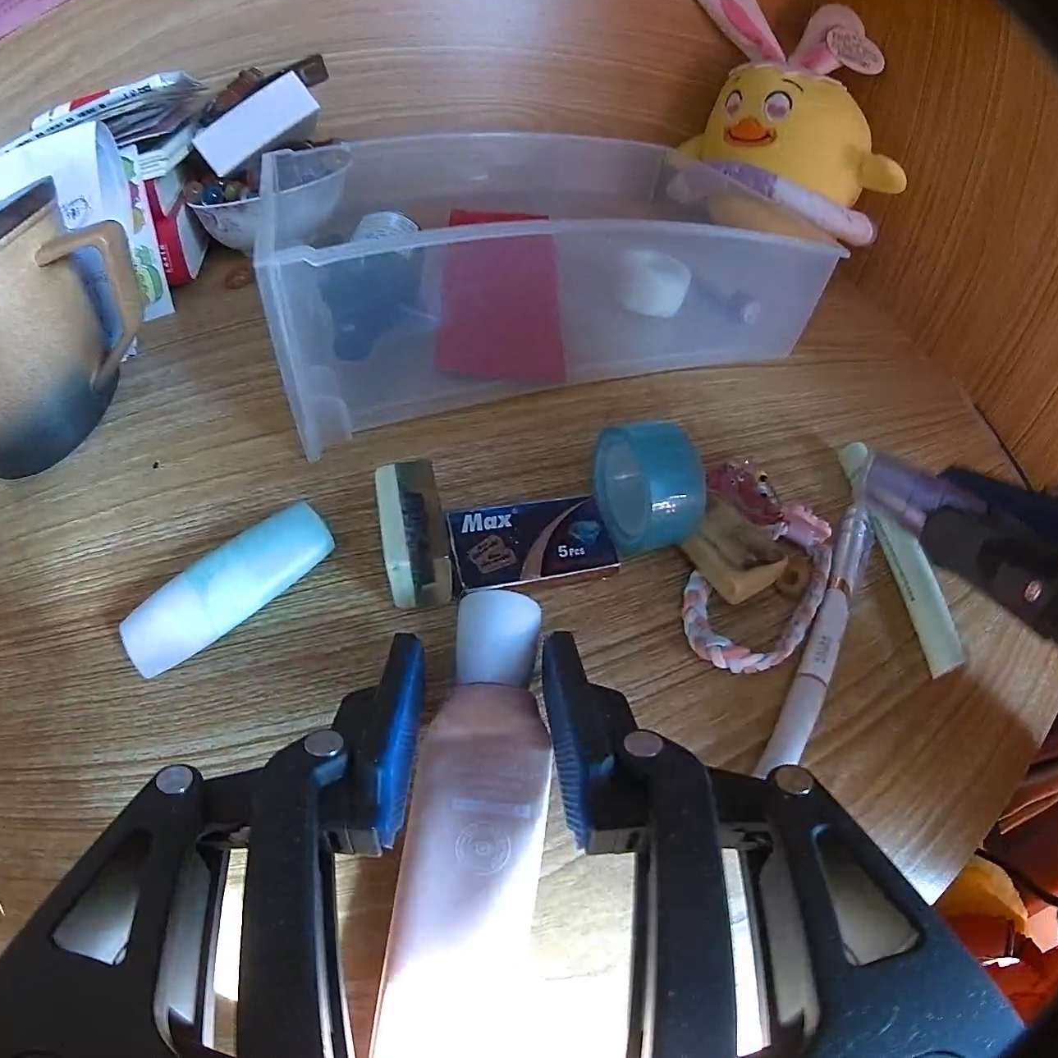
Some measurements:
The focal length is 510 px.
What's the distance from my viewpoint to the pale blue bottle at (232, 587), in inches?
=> 5 inches.
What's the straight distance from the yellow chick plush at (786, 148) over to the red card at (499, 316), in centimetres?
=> 30 centimetres.
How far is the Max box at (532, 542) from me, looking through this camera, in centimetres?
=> 15 centimetres.
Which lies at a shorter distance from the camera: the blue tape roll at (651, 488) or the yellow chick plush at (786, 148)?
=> The blue tape roll.
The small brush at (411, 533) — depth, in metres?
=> 0.13 metres.
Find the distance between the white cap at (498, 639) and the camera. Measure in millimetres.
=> 116 millimetres.
